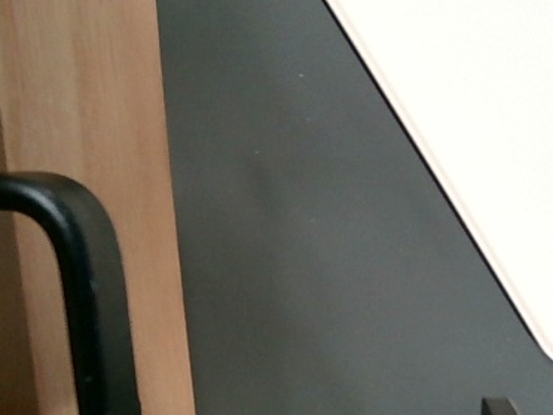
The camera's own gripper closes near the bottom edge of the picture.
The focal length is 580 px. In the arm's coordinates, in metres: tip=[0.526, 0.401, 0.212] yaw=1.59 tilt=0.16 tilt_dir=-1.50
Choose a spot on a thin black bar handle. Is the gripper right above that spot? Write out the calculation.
Thin black bar handle: at (83, 299)
Going straight down, the gripper lands at: (386, 244)
Offset right in the picture ~ -0.030 m
Offset up in the picture ~ 0.045 m (as if seen from straight overhead; perspective puts the point's pixel below the landing spot)
Picture right, in the arm's axes = (cos(yaw), sin(yaw)) = (cos(1.59), sin(1.59)) = (-0.019, 1.000)
Picture up, in the arm's axes = (-sin(yaw), cos(yaw)) = (-1.000, -0.019)
Move = offset right * picture right + offset up * picture up = -0.030 * (-0.019, 1.000) + 0.045 * (-1.000, -0.019) = (-0.044, -0.031) m
Goal = tip + move = (0.526, 0.401) + (-0.044, -0.031) = (0.482, 0.370) m
Length of the move = sqrt((-0.044)**2 + (-0.031)**2) = 0.054 m
Lined up (within 0.02 m)? 0.054 >= 0.02, so no
